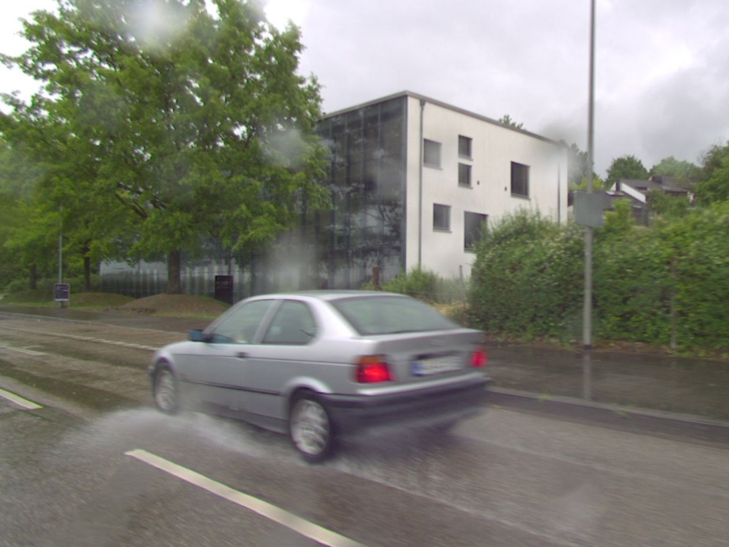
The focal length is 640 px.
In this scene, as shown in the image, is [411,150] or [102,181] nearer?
[102,181]

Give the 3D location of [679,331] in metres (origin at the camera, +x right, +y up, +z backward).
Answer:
(5.54, -0.99, -10.65)

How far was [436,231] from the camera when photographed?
104ft

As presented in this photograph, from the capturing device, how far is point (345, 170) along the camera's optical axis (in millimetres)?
33998

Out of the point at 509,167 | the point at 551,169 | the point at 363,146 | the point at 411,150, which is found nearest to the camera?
the point at 411,150

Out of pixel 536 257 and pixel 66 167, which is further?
pixel 66 167

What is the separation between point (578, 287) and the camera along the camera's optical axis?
40.4 ft

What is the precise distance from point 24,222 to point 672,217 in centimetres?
4146

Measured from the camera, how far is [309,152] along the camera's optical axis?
2849 centimetres

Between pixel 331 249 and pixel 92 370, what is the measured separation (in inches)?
914

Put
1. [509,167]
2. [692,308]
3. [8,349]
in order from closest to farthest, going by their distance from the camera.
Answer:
1. [692,308]
2. [8,349]
3. [509,167]

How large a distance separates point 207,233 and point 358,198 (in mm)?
10173

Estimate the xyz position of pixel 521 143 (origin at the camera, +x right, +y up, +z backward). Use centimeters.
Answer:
(923, 744, -3662)

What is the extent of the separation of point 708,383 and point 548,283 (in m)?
3.56

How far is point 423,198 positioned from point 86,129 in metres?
14.4

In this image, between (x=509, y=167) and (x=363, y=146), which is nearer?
(x=363, y=146)

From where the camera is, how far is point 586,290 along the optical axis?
40.2 ft

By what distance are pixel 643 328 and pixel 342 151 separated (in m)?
25.1

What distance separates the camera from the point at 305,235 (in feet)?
121

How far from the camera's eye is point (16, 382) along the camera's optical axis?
10598 mm

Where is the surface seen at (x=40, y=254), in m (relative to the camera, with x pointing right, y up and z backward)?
(-17.33, 1.02, -37.47)

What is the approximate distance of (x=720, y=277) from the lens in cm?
1004

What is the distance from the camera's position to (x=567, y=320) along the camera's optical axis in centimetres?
1302
